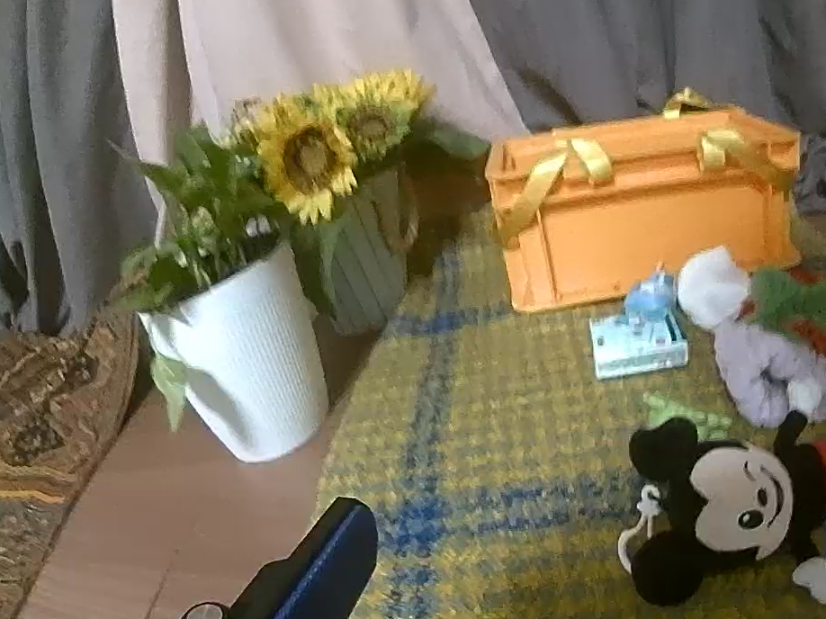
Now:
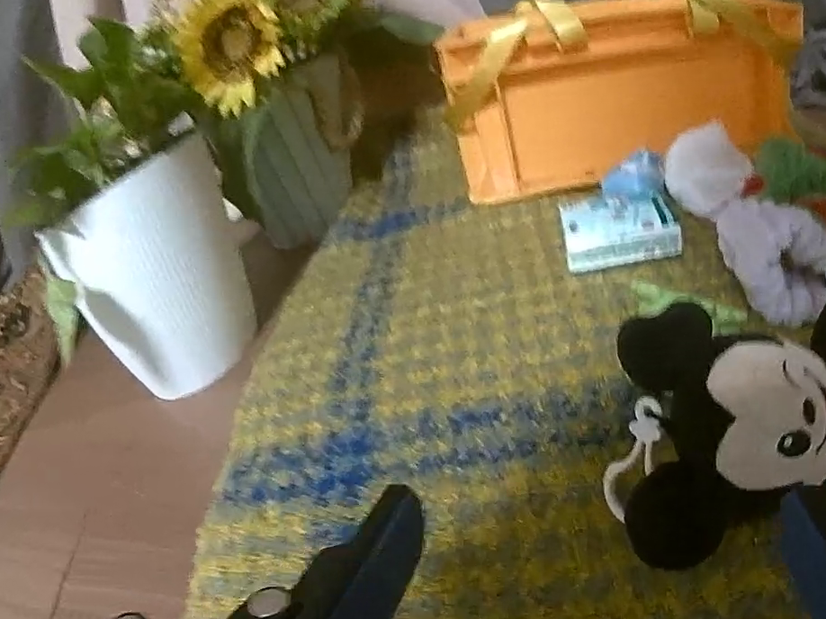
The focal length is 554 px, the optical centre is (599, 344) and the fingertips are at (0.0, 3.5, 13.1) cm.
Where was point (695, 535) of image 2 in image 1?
[682, 581]
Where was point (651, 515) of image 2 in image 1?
[651, 567]
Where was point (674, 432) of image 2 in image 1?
[668, 509]
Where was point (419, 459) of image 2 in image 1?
[478, 524]
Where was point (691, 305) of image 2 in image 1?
[683, 419]
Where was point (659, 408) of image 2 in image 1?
[658, 492]
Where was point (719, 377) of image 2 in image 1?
[699, 472]
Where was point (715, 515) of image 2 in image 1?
[696, 568]
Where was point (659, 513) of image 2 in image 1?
[656, 565]
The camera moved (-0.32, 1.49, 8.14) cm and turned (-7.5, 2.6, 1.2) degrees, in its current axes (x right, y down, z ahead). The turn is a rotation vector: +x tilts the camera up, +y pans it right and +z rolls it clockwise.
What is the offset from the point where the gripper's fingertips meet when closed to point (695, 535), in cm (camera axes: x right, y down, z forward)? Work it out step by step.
Same point in image 1: (682, 581)
Lens distortion: significant, but it mostly cancels in the depth
Without the rotation = (682, 581) rotated by (7.5, -2.6, -1.2) degrees = (657, 497)
Shift in x = 657 − 695 = -38 px
Pixels from centre = 657 − 599 = 58 px
Depth = (focal length × move right − pixels from centre × move ahead) / shift = (554 × (-0.32) − 58 × 8.14) / (-38) = (-177.28 − 472.12) / (-38) = -649.4 / (-38) = 17.1 cm
Right of the camera ≈ 3.1 cm
Down from the camera ≈ 6.2 cm
Offset = (right, down, depth) − fingertips = (3.1, 6.2, 17.1) − (0.0, 3.5, 13.1) = (3.1, 2.7, 4.0) cm
Would the fingertips close on that exact spot? no
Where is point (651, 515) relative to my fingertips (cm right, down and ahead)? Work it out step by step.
Same point in image 1: (651, 567)
Lens distortion: too large to triangulate
Depth by eye ≈ 17.7 cm
Right of the camera ≈ 1.7 cm
Down from the camera ≈ 5.7 cm
Offset = (right, down, depth) − fingertips = (1.7, 5.7, 17.7) − (0.0, 3.5, 13.1) = (1.7, 2.2, 4.6) cm
Would the fingertips close on that exact spot? no
